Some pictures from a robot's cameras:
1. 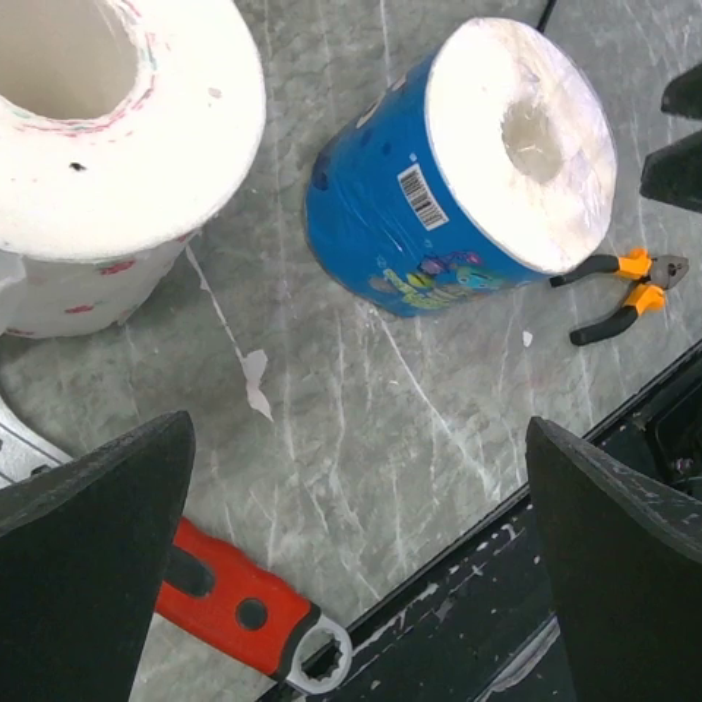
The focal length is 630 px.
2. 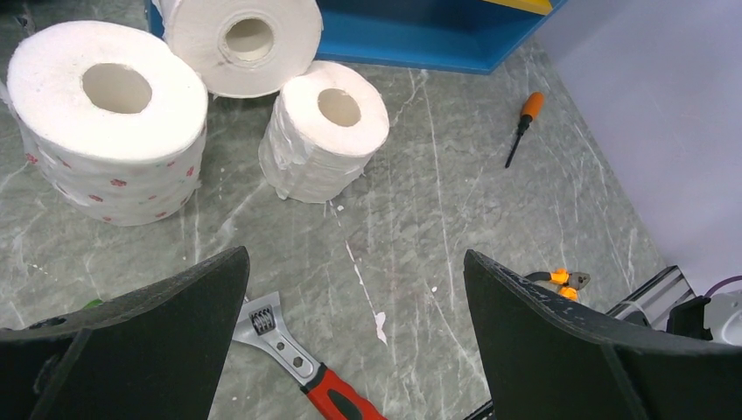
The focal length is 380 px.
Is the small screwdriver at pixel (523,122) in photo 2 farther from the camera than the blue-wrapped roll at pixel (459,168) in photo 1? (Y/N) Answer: Y
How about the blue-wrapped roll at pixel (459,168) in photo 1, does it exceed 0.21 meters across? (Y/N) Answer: N
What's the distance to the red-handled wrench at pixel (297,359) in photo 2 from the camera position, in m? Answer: 0.335 meters
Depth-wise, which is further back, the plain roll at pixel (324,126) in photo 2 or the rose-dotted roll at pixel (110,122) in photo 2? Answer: the plain roll
